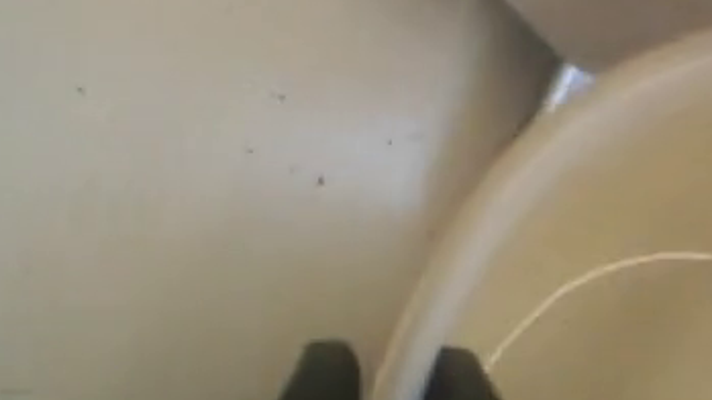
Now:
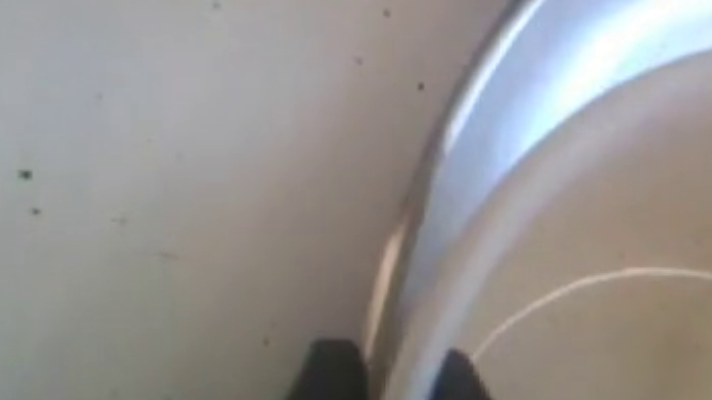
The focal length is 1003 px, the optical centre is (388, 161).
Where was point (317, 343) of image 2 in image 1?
on the gripper
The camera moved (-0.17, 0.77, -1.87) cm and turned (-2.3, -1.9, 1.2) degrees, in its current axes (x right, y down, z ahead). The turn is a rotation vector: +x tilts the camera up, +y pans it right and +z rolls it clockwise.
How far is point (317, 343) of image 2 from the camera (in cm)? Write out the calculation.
Match in image 1: it moves with the camera, so can't triangulate
Depth by eye: about 11.6 cm
